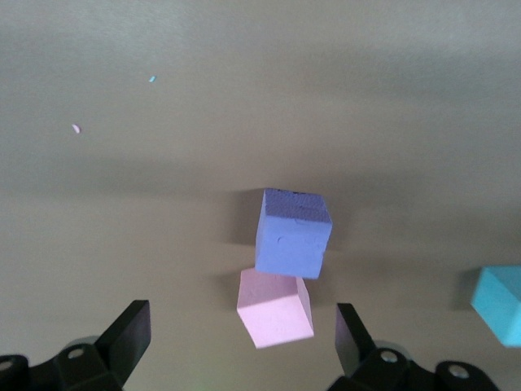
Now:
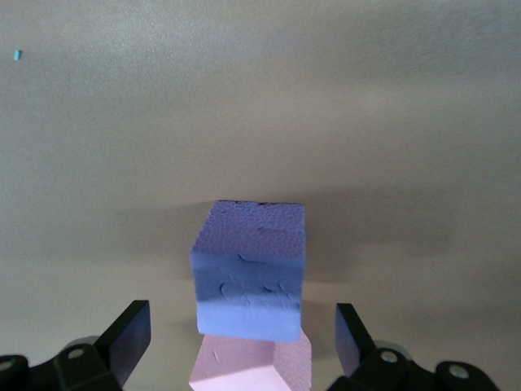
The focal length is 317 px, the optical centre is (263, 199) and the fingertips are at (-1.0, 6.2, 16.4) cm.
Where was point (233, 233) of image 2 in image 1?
[286, 207]
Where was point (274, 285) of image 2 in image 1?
[311, 239]
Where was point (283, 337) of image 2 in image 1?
[309, 274]
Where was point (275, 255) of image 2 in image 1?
[316, 221]
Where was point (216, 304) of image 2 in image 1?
[272, 250]
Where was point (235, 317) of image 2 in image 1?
[282, 259]
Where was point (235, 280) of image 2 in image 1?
[288, 235]
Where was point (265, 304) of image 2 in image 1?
[303, 251]
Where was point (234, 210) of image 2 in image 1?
[280, 195]
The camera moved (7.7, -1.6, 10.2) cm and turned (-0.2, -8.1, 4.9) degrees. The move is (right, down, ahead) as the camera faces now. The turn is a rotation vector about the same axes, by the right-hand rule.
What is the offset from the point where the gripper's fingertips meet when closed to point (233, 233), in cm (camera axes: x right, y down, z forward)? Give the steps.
Same point in image 1: (286, 207)
Lens distortion: small
Without the rotation = (286, 207) rotated by (0.2, 8.1, -4.9) degrees = (332, 202)
Disparity in x = 332 - 233 = 99 px
Pixels from centre = 332 - 263 = 69 px
Depth = (focal length · move right - pixels from centre · move ahead) / disparity = (317 · 7.7 - 69 · 10.2) / 99 = (2440.9 - 703.8) / 99 = 1737.1 / 99 = 17.5 cm
Right of the camera = (x - centre x) · depth / focal length = (233 - 263) · 17.5 / 317 = -1.7 cm
Down from the camera = (y - centre y) · depth / focal length = (233 - 199) · 17.5 / 317 = 1.9 cm
From the fingertips = (right, down, depth) - fingertips = (-1.7, 1.9, 17.5) - (-1.0, 6.2, 16.4) = (-0.7, -4.3, 1.1) cm
If I closed now, would that point be between the fingertips? no
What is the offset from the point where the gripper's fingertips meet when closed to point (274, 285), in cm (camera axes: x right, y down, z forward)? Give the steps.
Same point in image 1: (311, 239)
Lens distortion: small
Without the rotation = (311, 239) rotated by (0.2, 8.1, -4.9) degrees = (361, 233)
Disparity in x = 361 - 274 = 87 px
Pixels from centre = 361 - 263 = 98 px
Depth = (focal length · move right - pixels from centre · move ahead) / disparity = (317 · 7.7 - 98 · 10.2) / 87 = (2440.9 - 999.6) / 87 = 1441.3 / 87 = 16.6 cm
Right of the camera = (x - centre x) · depth / focal length = (274 - 263) · 16.6 / 317 = 0.6 cm
Down from the camera = (y - centre y) · depth / focal length = (285 - 199) · 16.6 / 317 = 4.5 cm
From the fingertips = (right, down, depth) - fingertips = (0.6, 4.5, 16.6) - (-1.0, 6.2, 16.4) = (1.6, -1.7, 0.2) cm
If I closed now, would that point be between the fingertips? maybe
